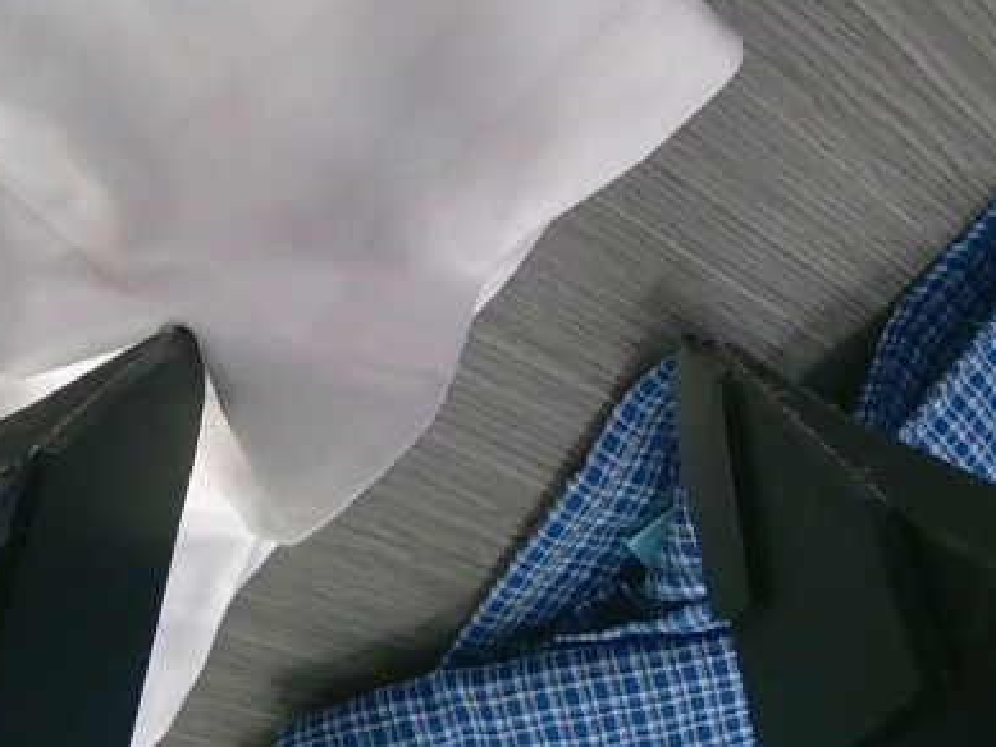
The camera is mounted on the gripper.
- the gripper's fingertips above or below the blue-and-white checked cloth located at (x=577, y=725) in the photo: Above
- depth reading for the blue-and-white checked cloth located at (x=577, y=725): 239 mm
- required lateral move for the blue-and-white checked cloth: Right
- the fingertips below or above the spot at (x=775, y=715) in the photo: Above
